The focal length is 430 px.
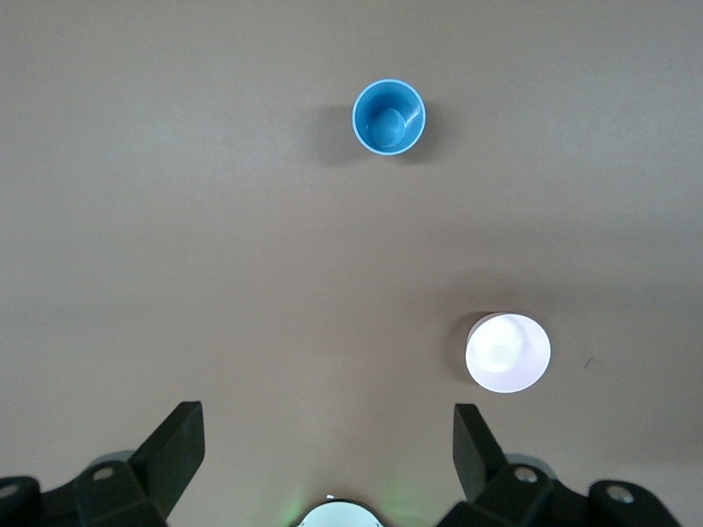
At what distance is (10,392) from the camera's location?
0.69 m

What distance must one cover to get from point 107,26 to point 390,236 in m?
0.48

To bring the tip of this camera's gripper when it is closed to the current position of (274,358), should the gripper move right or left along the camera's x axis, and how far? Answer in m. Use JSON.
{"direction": "left", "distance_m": 0.115}

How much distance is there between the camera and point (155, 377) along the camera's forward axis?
67.2 cm

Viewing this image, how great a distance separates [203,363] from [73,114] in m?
0.41

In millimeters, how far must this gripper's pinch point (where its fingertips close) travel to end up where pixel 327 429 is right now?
552

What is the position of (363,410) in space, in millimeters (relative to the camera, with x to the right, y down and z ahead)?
(13, 224, 670)

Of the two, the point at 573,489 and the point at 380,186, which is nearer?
the point at 380,186

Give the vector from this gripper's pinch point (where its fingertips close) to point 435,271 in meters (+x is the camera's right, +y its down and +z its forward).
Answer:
(0.127, -0.057, 0.456)

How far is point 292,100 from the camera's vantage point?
57.9 centimetres

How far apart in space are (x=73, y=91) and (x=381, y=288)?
51.4cm

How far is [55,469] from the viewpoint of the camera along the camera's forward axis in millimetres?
715

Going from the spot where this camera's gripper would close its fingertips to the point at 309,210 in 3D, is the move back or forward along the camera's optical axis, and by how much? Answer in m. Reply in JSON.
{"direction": "forward", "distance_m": 0.445}

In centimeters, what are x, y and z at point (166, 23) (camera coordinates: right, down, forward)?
(-25.2, -32.8, 56.5)

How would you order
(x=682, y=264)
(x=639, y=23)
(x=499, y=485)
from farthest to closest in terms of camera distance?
(x=682, y=264), (x=639, y=23), (x=499, y=485)

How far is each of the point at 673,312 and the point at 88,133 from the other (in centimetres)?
88.3

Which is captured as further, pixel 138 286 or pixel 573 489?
pixel 573 489

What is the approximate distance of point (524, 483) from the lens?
101 millimetres

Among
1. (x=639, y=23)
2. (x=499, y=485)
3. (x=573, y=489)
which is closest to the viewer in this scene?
(x=499, y=485)

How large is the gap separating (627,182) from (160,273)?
0.68 metres

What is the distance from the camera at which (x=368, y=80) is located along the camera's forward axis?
57.0 cm

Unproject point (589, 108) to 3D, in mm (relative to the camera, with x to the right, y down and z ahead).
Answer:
(313, -214, 564)

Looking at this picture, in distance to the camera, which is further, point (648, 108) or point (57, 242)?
point (57, 242)

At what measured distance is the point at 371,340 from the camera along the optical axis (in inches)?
25.41

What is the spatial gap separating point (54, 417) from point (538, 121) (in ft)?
2.87

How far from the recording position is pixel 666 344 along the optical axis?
62.9cm

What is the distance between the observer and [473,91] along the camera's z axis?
567 mm
